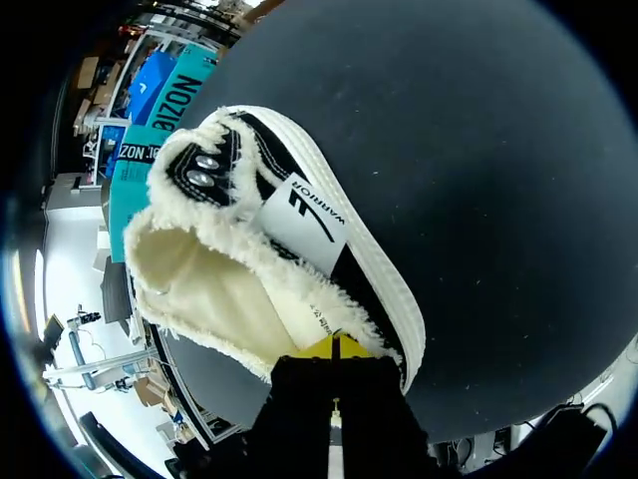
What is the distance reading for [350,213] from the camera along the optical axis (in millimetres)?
122

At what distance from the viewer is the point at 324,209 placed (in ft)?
0.290

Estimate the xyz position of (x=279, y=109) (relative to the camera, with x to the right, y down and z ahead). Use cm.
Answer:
(-4.9, -13.6, 15.8)

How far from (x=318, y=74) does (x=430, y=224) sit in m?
0.159

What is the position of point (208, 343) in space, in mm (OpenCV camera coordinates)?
(-63, 46, 87)

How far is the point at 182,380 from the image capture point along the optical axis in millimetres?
769

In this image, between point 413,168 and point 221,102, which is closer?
point 413,168

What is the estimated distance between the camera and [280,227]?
0.238 feet

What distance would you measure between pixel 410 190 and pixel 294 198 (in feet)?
0.217

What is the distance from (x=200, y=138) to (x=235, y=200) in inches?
2.30

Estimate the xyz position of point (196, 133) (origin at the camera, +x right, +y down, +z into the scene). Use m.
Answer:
(-0.075, -0.067, 0.084)

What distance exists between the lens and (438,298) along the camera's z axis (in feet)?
0.340

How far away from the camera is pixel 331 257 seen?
8.0 cm

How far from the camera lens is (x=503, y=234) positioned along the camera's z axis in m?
0.082

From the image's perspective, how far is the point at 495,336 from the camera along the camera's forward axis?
0.084 m

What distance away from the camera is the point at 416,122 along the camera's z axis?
101mm

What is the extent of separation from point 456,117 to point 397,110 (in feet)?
0.125

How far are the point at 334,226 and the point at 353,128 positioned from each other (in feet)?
0.272

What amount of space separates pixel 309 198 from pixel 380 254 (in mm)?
53

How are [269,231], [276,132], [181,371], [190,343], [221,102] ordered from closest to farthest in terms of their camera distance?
[269,231] < [276,132] < [221,102] < [190,343] < [181,371]

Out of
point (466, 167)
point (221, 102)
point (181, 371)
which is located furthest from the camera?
point (181, 371)

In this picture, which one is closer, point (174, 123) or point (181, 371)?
point (181, 371)

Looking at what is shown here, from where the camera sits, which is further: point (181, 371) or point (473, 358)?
point (181, 371)
